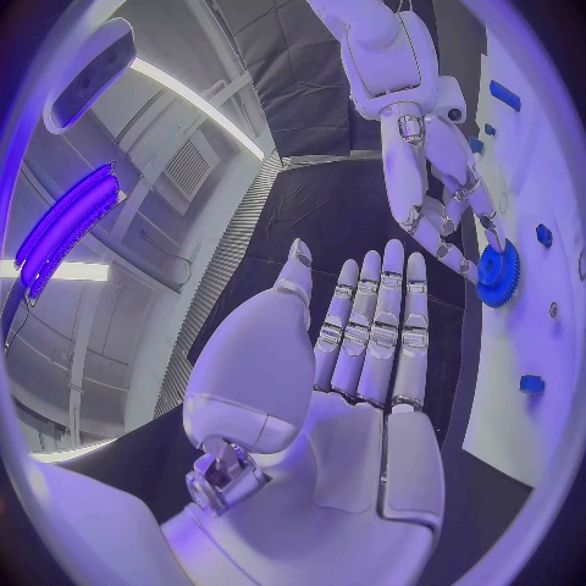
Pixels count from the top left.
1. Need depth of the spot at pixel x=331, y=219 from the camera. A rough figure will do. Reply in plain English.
About 3 feet from the camera.
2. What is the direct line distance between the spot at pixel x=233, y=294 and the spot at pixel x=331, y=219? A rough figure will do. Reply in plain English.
Approximately 3 feet.
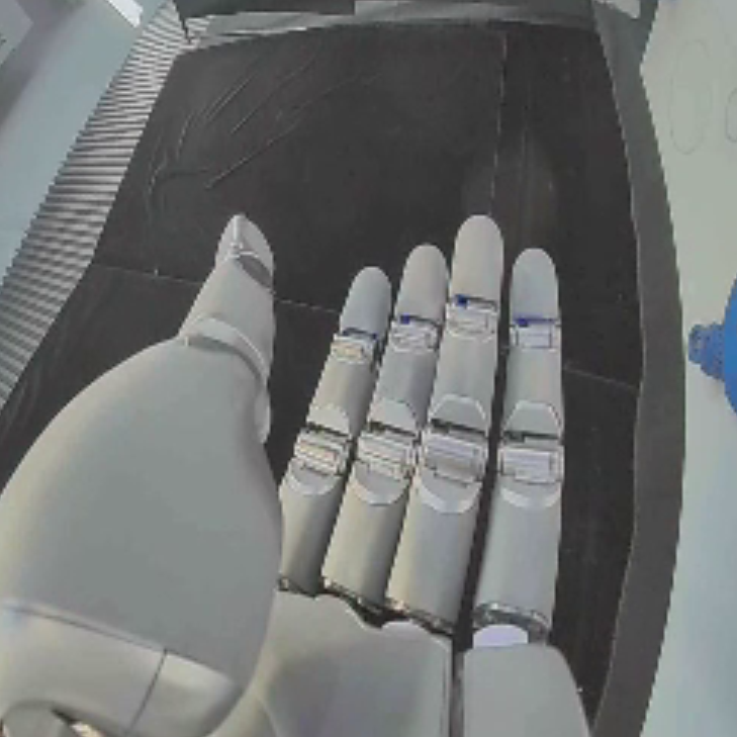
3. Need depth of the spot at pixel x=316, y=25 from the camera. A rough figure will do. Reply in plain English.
About 4 feet from the camera.
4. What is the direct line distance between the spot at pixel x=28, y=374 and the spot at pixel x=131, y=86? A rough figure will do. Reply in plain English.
Approximately 4 feet.
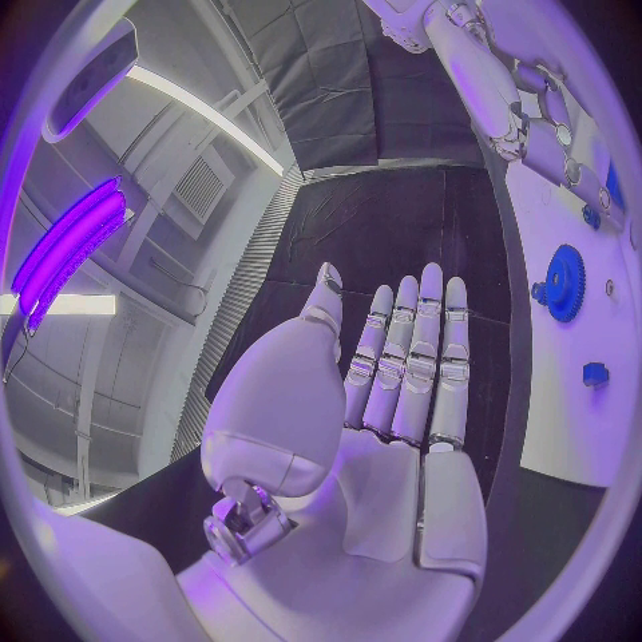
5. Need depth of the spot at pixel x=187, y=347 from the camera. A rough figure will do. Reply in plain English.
About 5 feet from the camera.
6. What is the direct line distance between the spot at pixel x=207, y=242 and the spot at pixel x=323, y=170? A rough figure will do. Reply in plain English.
Approximately 5 feet.
